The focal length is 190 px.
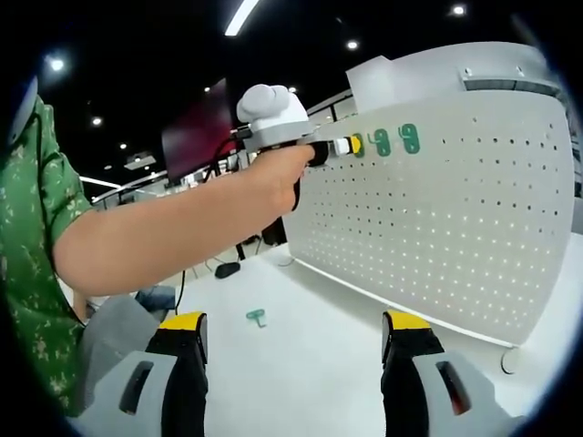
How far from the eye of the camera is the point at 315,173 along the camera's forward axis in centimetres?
42.5

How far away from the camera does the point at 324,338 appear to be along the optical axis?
0.308m

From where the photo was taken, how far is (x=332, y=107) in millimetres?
3570

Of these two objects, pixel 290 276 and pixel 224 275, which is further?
pixel 224 275

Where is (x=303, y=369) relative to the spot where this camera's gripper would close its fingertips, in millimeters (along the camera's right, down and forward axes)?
(3, 178, 121)

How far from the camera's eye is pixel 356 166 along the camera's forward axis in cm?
32.4

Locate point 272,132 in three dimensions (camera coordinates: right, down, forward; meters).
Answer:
(-0.027, -0.113, 0.214)

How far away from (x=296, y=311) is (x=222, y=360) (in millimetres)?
194

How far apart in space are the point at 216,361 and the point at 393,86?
302.8cm

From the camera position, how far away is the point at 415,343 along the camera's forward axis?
0.063 metres

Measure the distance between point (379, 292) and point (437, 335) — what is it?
166 millimetres

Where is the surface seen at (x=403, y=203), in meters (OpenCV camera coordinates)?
(0.171, -0.035, 0.269)

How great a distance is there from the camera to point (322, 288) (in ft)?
1.539

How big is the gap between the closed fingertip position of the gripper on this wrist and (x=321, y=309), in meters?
0.299

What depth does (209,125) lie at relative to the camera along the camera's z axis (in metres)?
0.696

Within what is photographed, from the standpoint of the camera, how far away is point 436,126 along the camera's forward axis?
178 millimetres

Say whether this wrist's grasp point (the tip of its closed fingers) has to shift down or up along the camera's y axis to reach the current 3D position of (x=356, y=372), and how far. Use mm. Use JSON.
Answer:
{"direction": "down", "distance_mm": 170}

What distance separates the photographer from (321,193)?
0.436 m

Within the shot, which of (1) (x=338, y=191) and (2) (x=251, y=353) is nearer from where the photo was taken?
(2) (x=251, y=353)

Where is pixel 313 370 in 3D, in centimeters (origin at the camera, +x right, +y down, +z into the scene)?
(3.0, 23.2, 24.2)

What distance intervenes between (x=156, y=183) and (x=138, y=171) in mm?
757

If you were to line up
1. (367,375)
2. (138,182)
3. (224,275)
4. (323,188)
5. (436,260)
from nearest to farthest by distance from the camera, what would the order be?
(367,375) < (436,260) < (323,188) < (224,275) < (138,182)

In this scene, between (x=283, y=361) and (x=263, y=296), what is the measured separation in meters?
0.224

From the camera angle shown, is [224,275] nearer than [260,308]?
No

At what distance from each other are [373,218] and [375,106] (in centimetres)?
263.8

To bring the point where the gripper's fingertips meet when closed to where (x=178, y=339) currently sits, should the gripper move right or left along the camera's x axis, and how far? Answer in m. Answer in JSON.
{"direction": "left", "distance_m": 0.068}

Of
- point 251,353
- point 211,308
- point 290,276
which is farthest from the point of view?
point 290,276
